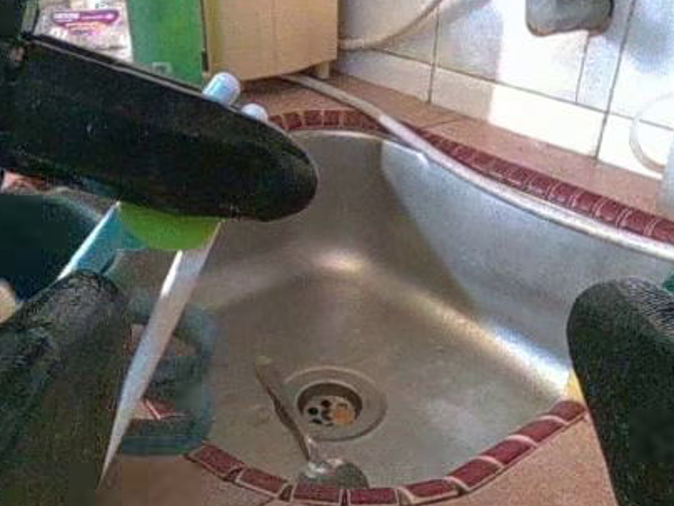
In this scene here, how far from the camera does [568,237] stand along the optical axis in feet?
1.51

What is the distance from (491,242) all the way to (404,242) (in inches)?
4.07

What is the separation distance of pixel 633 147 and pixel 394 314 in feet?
0.77

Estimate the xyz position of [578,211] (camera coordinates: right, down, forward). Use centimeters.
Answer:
(16.1, -2.8, 45.8)

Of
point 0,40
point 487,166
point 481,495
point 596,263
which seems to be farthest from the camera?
point 487,166

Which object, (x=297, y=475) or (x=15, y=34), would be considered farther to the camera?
(x=297, y=475)

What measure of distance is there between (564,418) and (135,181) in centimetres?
20.4

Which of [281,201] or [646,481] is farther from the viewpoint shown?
[281,201]

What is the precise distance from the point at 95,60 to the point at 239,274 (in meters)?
0.49

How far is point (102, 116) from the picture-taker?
13.6cm

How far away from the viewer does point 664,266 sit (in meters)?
0.40

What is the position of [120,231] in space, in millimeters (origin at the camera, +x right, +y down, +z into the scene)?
(-49, -5, 149)

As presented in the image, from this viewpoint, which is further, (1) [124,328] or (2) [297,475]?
(2) [297,475]

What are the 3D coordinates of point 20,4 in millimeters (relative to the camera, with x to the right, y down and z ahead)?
(-61, -48, 127)

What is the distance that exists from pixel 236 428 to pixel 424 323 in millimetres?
192

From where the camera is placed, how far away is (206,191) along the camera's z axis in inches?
5.78

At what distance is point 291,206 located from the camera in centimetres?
15.4

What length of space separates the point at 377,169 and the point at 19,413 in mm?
558

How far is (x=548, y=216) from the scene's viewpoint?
458mm

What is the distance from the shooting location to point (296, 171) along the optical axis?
0.15 metres

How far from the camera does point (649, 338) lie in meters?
0.08

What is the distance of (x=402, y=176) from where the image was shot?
0.59 meters

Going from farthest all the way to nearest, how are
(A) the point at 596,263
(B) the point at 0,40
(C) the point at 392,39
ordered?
(C) the point at 392,39 > (A) the point at 596,263 > (B) the point at 0,40
